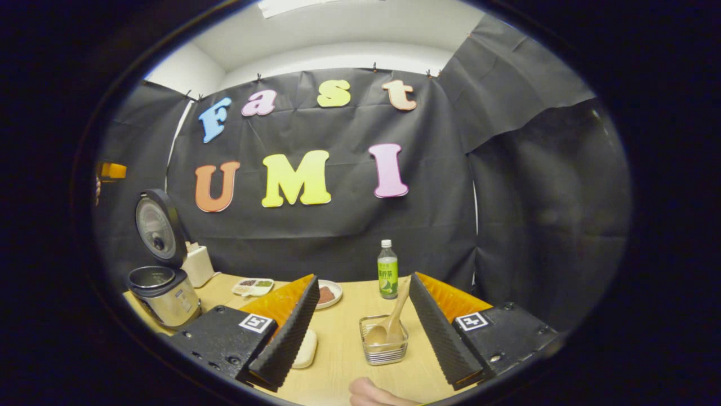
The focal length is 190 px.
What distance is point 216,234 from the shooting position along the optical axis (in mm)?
703

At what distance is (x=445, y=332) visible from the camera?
0.206 ft

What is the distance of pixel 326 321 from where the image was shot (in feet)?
1.29

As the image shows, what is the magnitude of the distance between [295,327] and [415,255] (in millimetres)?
847

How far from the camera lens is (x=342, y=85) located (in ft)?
2.93

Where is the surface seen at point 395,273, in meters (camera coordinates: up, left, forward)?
(-0.234, -0.108, 0.523)

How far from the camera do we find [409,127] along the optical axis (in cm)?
87.1

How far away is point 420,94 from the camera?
0.88 m

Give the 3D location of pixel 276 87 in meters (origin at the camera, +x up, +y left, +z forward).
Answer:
(0.889, 0.553, 0.838)

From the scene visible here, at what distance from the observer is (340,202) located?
86.6 cm

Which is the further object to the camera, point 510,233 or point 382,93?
point 382,93

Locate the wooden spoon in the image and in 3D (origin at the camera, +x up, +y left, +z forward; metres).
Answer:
[394, 321], at (-0.234, -0.061, 0.262)

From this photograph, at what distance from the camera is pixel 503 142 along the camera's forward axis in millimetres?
560

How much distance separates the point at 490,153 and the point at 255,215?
120.2 centimetres

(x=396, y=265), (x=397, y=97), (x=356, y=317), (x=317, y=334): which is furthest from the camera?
(x=397, y=97)

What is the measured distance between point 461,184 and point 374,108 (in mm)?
672

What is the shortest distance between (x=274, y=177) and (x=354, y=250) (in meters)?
0.57

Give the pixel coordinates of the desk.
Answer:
(338,349)

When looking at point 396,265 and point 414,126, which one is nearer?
point 396,265
